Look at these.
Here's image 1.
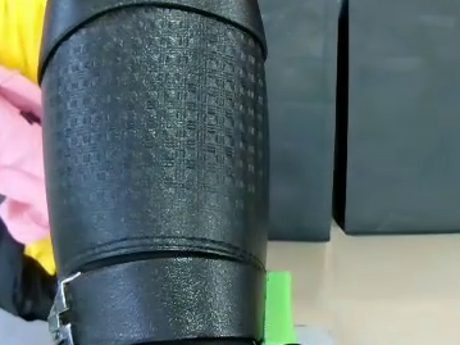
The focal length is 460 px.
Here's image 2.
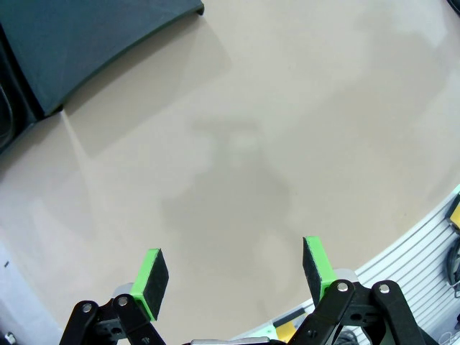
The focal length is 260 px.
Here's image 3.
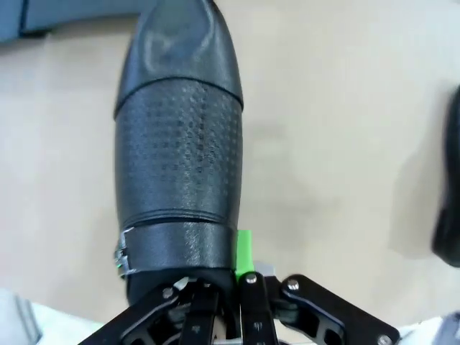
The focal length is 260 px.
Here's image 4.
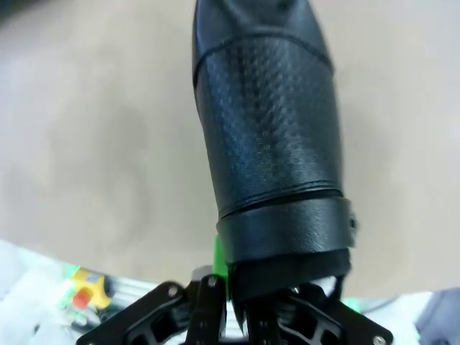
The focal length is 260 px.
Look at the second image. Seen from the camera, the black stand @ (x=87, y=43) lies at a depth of 22.5 centimeters.
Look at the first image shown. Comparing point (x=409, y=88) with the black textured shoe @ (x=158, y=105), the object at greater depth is point (x=409, y=88).
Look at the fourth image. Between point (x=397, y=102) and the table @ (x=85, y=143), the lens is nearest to point (x=397, y=102).
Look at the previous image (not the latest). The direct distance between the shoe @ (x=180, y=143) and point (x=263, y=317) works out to 8.3 centimeters.
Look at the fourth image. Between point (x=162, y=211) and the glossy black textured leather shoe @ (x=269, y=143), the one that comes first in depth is the glossy black textured leather shoe @ (x=269, y=143).
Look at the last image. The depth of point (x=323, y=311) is 8.2 centimeters.
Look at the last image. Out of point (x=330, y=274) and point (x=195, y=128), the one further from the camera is point (x=195, y=128).
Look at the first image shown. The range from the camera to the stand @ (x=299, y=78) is 34.9 centimeters.
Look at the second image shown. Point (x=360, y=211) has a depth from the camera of 32.4 centimeters.
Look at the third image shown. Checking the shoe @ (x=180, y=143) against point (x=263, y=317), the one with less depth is point (x=263, y=317).
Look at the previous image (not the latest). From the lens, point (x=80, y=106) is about 27.8 centimeters away.
